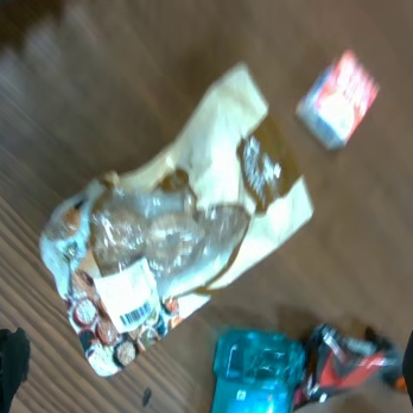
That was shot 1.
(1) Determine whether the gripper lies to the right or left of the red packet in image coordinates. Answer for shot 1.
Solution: left
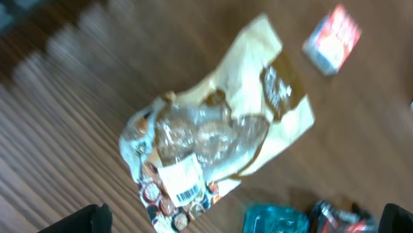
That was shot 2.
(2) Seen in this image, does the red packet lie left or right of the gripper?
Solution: right
